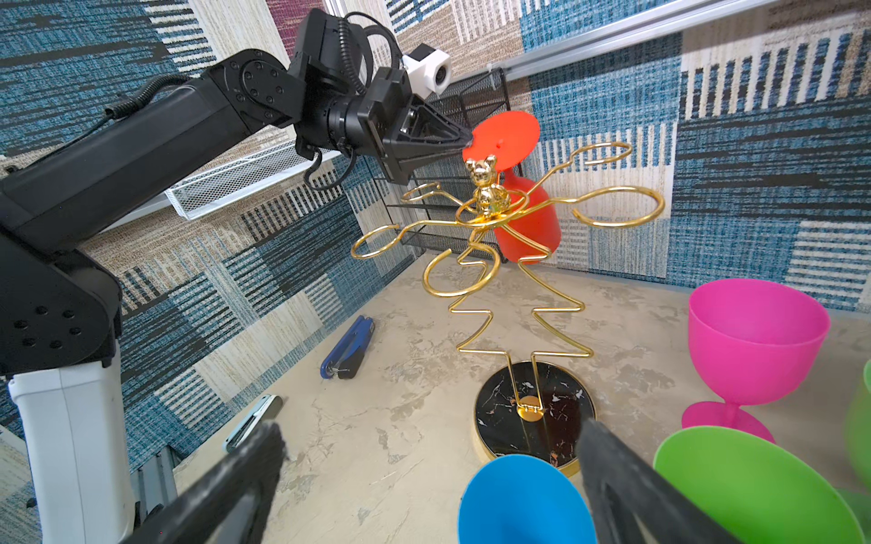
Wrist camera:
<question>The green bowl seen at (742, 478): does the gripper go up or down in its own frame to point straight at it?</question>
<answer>Down</answer>
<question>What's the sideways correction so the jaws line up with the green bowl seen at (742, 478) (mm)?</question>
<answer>Right: 204 millimeters</answer>
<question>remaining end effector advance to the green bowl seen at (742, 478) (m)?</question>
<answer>0.056 meters</answer>
